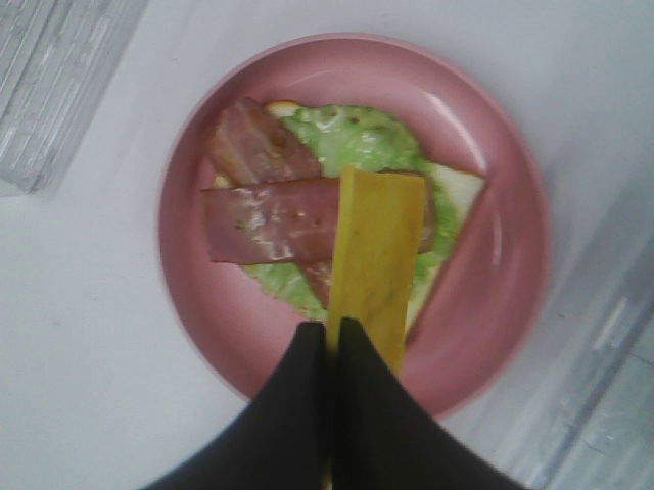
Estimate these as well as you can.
pixel <518, 86> distance from lens ... 10.9 inches
pixel <183, 268> distance from lens ... 11.3 inches
pixel <590, 362> distance from lens ... 10.7 inches
pixel <183, 358> distance from lens ... 12.3 inches
pixel <351, 107> distance from lens ... 10.5 inches
pixel <478, 462> distance from lens ... 2.7 inches
distance from camera to pixel <455, 177> ... 10.2 inches
point-to-point distance pixel <183, 358>–pixel <351, 107> ... 7.1 inches
